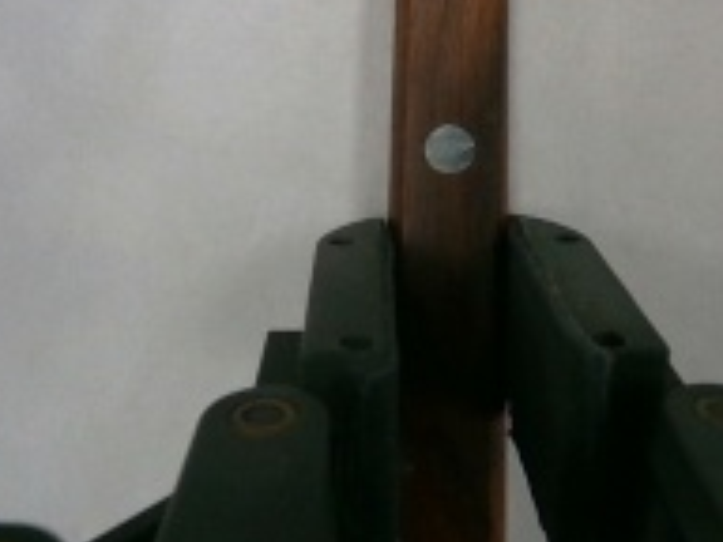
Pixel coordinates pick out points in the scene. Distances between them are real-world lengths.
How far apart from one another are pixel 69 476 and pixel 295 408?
0.208ft

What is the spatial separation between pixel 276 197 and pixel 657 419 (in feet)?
0.195

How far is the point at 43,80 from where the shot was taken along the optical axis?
0.108m

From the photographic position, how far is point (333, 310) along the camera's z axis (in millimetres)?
78

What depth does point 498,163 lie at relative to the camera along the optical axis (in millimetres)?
91

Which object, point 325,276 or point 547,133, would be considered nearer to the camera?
point 325,276

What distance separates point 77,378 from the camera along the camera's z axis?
11.4 cm

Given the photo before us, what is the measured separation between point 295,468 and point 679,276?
0.069 metres

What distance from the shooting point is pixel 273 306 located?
0.365ft

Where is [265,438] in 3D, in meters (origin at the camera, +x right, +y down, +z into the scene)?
(-0.007, 0.013, 0.063)

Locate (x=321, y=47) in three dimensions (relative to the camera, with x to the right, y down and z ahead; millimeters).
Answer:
(-5, -30, 107)

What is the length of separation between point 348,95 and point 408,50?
2.0cm

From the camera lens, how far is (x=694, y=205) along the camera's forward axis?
0.107 metres

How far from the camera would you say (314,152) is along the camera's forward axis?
0.355 feet

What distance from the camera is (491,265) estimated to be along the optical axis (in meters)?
0.092

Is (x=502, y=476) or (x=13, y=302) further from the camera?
(x=13, y=302)

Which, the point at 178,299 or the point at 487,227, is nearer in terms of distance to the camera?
the point at 487,227

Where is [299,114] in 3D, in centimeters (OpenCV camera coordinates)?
(-0.8, -2.1, 10.8)

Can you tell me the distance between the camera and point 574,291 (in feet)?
0.256
